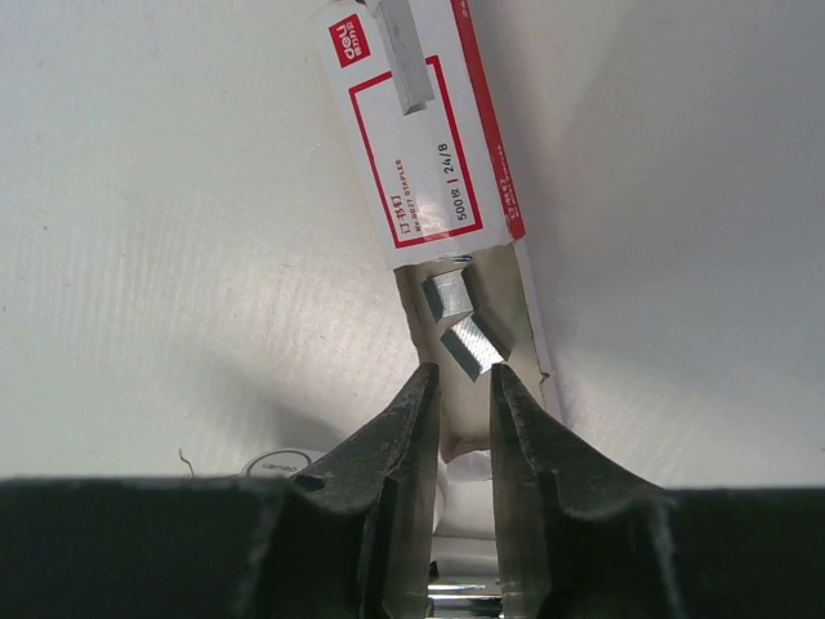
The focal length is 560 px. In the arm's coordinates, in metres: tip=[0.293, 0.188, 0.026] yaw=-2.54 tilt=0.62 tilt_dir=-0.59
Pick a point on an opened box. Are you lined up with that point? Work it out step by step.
Opened box: pixel (415, 142)
Where the gripper would land if lowered vertically: (475, 354)
Offset right in the image ≈ -0.013 m
Offset up in the image ≈ 0.060 m
Image right, in the arm's axes = (cos(yaw), sin(yaw)) = (cos(-2.54), sin(-2.54)) = (-0.824, -0.566)
Image up, in the arm's axes = (-sin(yaw), cos(yaw)) = (0.566, -0.824)
Move = offset right × image right + offset up × image up = -0.013 × (-0.824, -0.566) + 0.060 × (0.566, -0.824) = (0.045, -0.042) m
Goal = tip + move = (0.293, 0.188) + (0.045, -0.042) = (0.338, 0.146) m
Distance to move = √(0.045² + (-0.042)²) = 0.062 m
Lined up (within 0.02 m)? 0.062 ≥ 0.02, so no
